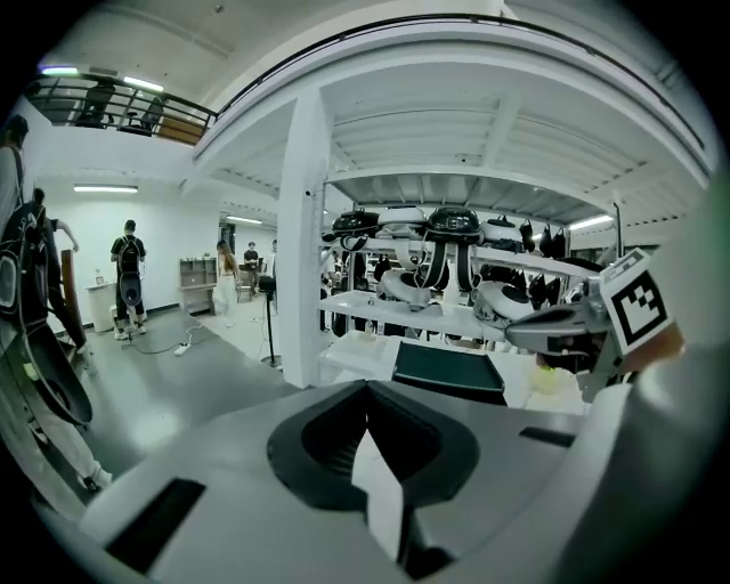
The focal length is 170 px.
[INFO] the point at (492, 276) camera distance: 4.0 feet
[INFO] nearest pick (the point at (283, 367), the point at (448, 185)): the point at (448, 185)
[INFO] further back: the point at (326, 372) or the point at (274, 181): the point at (274, 181)
